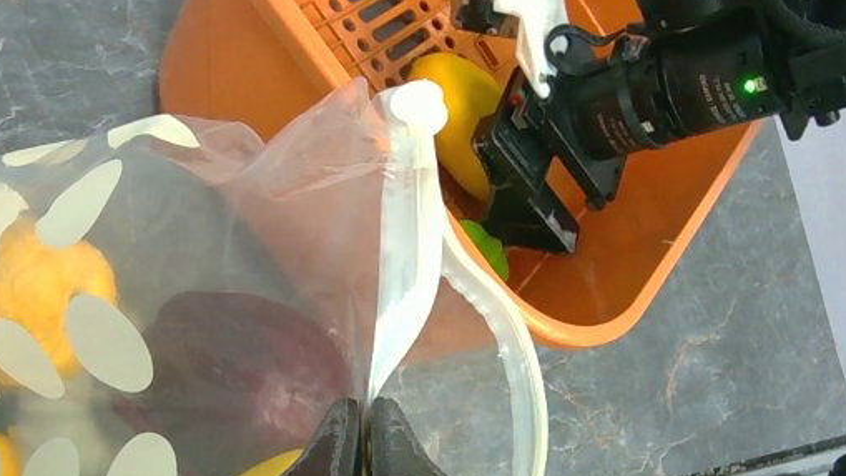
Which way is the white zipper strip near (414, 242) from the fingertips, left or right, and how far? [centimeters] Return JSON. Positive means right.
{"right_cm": 1.0}
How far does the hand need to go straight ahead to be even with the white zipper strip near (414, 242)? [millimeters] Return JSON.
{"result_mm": 24}
